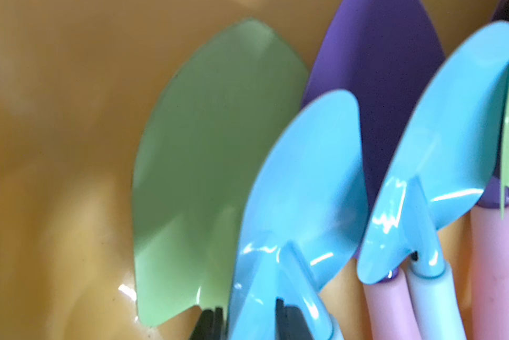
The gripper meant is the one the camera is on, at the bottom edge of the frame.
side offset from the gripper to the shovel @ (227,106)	0.6 cm to the left
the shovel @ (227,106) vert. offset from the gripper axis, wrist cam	4.2 cm up
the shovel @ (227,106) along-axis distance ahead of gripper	4.5 cm
